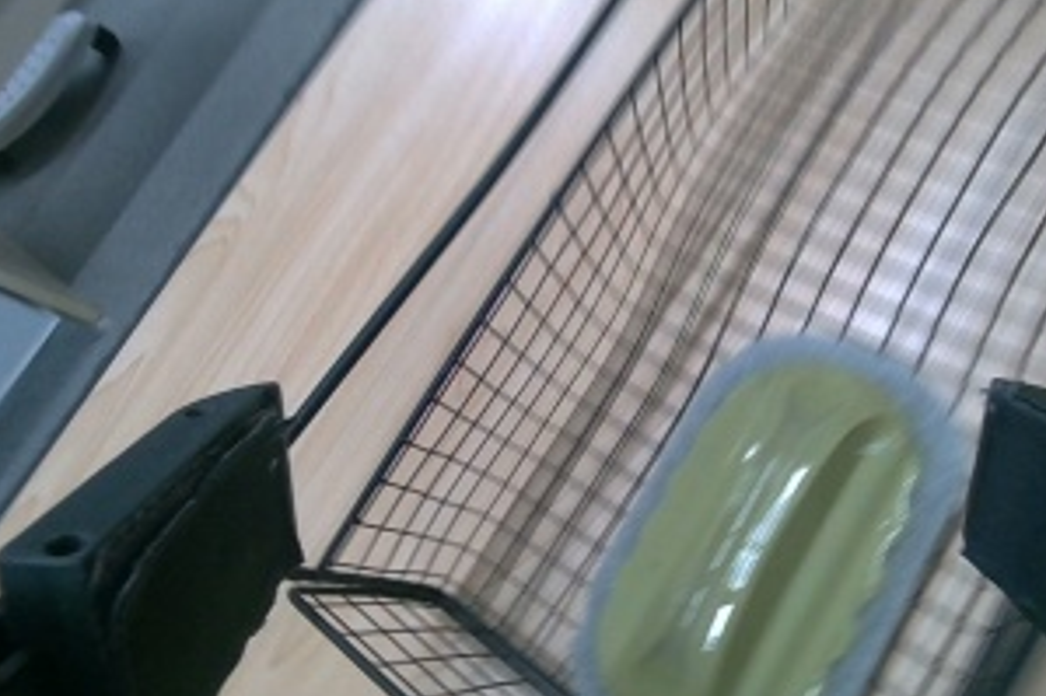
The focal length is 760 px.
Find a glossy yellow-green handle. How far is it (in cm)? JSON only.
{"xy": [750, 575], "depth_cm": 19.3}
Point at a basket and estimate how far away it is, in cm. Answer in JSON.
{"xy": [935, 155], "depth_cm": 25.7}
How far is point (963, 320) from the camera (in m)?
0.24
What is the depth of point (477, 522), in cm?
27.6
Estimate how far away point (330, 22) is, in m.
1.31
